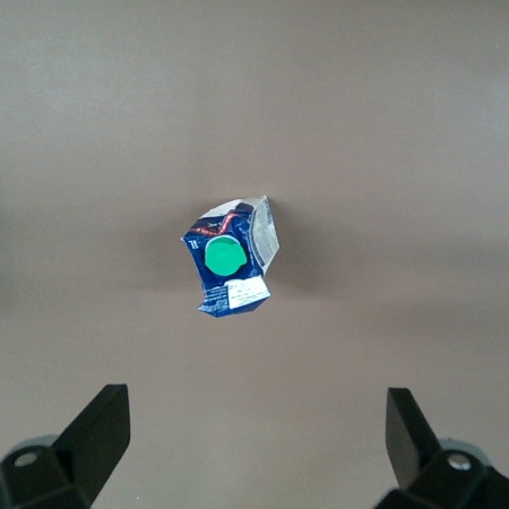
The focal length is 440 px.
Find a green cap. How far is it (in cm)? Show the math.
Pixel: (226, 257)
Edges: (209, 241), (238, 270)
Size in the image = sqrt((238 - 209)**2 + (270 - 241)**2) = 41 px
True size ~ 3.4 cm
Depth = focal length * true size / size in the image = 440 * 3.4 / 41 = 36.5 cm
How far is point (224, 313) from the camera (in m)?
0.382
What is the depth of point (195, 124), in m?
0.528
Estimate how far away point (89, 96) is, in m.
0.522
